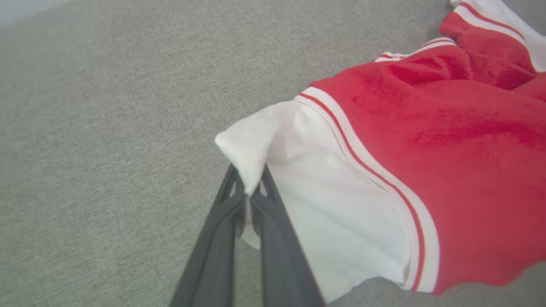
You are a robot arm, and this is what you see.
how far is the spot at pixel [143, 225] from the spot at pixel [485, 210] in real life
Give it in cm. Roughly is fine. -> Measured in 3D, the distance from the spot at pixel [485, 210] to the spot at pixel [143, 225] is 20 centimeters.
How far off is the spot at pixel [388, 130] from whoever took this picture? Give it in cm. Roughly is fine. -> The camera sees the spot at pixel [388, 130] at a depth of 15 centimeters.
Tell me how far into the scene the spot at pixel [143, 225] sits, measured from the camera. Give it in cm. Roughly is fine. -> The spot at pixel [143, 225] appears at a camera distance of 15 centimeters.
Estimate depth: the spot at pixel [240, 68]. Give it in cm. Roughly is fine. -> The depth at the spot at pixel [240, 68] is 20 centimeters.
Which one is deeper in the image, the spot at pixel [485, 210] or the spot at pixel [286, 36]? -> Looking at the spot at pixel [286, 36] and the spot at pixel [485, 210], the one further back is the spot at pixel [286, 36].
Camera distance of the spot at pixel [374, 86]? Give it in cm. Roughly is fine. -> The distance between the lens and the spot at pixel [374, 86] is 16 centimeters.
